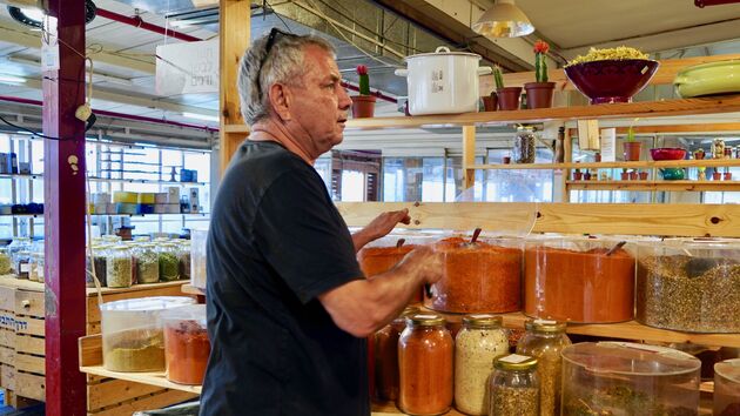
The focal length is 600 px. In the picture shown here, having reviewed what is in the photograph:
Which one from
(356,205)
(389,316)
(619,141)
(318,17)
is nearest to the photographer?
(389,316)

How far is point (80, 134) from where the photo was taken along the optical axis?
2.48m

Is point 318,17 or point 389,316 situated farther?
point 318,17

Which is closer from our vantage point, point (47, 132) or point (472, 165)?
point (47, 132)

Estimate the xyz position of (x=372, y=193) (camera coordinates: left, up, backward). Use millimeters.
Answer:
(-54, 270, -10969)

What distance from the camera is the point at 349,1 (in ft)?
12.2

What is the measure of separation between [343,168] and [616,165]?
6.84 meters

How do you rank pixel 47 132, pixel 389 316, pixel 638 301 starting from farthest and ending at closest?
pixel 47 132 > pixel 638 301 > pixel 389 316

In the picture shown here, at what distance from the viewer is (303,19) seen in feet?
11.1

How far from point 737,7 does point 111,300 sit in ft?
14.8

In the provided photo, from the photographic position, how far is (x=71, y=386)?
8.14 ft

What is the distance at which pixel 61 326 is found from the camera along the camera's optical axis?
248 cm

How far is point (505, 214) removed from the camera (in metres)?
1.76

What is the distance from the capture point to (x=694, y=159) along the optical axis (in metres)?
4.08

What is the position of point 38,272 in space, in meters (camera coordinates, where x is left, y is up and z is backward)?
(2.07, -0.40, -3.72)

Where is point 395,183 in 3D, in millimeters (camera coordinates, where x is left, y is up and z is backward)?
(-404, 385, -9547)

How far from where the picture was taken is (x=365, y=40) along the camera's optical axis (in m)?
3.92

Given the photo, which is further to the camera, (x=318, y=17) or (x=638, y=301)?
(x=318, y=17)

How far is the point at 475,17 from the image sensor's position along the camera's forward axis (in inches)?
172

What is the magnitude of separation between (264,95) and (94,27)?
14.9 ft

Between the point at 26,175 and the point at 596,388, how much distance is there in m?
7.10

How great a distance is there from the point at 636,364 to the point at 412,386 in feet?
1.80

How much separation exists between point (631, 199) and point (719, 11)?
4.15m
